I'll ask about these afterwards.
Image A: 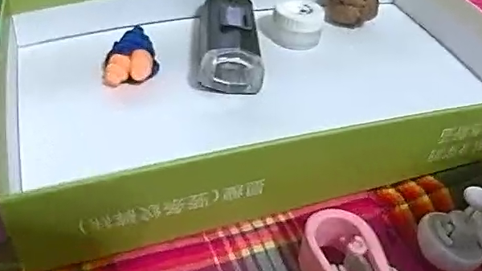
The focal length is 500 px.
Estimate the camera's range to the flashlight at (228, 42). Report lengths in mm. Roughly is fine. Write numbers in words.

Two hundred nine millimetres

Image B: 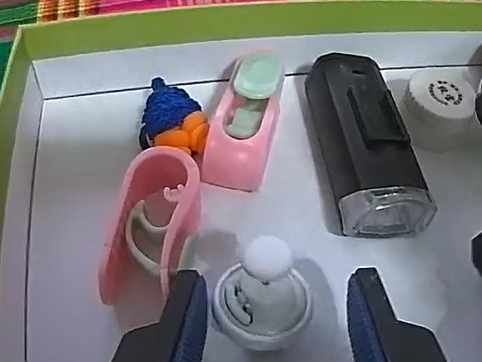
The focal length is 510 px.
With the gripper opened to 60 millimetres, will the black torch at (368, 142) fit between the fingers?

Yes

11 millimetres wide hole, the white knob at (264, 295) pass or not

No

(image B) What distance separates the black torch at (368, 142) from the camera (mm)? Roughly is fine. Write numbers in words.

One hundred fifty-three millimetres

